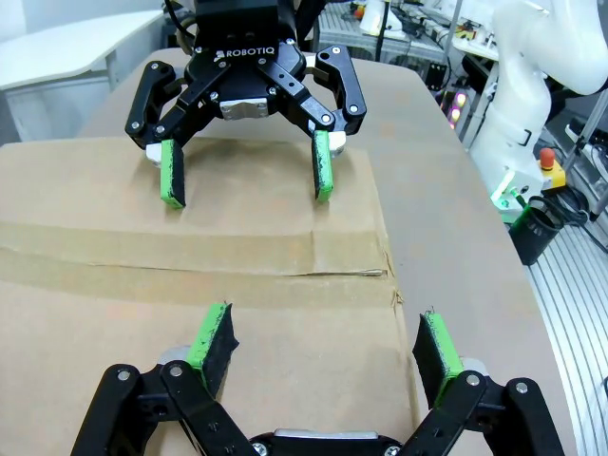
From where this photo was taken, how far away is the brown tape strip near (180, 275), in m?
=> About 0.169 m.
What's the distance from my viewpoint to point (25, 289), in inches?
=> Approximately 5.7 in.
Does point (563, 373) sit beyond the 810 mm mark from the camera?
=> No
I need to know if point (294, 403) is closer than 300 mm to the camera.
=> Yes
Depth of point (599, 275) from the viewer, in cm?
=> It's 53.6 cm away.
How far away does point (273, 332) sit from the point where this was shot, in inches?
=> Estimated at 5.9 in.
